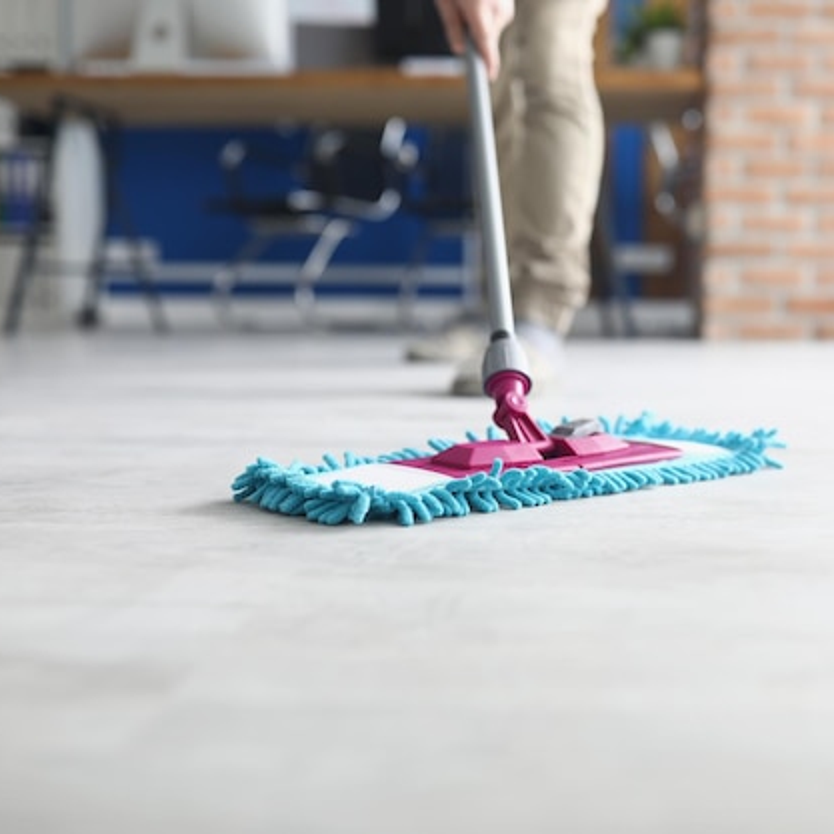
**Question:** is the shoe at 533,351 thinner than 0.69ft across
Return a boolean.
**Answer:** true

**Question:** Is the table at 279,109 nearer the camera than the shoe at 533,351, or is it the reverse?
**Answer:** The shoe is closest.

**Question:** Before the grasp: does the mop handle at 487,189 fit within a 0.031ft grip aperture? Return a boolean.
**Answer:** false

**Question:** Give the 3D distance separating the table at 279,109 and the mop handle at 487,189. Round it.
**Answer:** About 8ft apart.

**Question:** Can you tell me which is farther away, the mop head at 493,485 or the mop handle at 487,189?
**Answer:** The mop handle is more distant.

